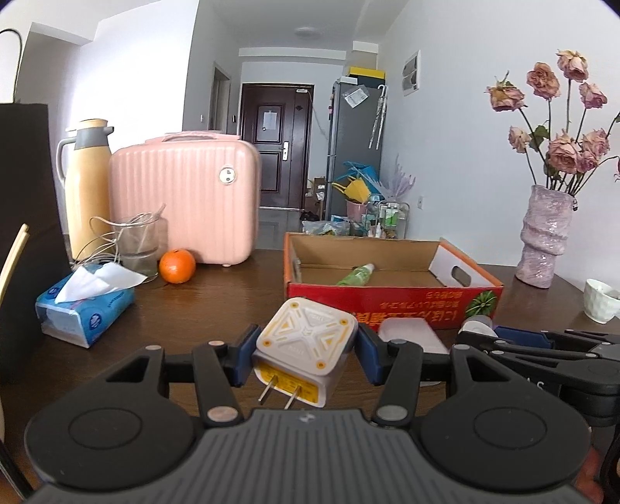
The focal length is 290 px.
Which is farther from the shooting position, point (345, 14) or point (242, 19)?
point (242, 19)

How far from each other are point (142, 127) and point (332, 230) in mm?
2181

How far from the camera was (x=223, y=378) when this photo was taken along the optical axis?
0.076 meters

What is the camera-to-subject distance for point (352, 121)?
9.220ft

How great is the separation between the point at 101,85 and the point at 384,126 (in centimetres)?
313.2

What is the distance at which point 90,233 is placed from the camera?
49.0 cm

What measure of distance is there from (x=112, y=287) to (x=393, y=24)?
11.259 feet

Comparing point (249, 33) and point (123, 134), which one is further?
point (249, 33)

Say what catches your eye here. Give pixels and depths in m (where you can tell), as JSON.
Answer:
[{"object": "thermos", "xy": [87, 185], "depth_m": 0.462}, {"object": "table", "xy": [217, 307], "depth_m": 0.408}, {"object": "tissue pack", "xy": [87, 307], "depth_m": 0.276}, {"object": "pink case", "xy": [184, 198], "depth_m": 0.480}, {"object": "white cup", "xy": [600, 301]}, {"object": "glass", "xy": [138, 245]}]

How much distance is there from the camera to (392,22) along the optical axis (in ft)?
7.410

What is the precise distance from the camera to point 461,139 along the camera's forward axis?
1.308 metres

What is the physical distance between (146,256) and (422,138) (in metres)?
1.965

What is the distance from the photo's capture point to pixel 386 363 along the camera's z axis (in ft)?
0.326

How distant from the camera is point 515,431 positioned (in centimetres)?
4.3

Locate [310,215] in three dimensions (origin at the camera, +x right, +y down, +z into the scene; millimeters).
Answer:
(31, -643, 4305)

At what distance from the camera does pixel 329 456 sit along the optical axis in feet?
0.152

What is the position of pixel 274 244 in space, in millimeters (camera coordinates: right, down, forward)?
(-369, -155, 3180)

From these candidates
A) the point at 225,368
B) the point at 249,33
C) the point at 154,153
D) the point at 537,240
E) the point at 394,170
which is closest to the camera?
the point at 225,368
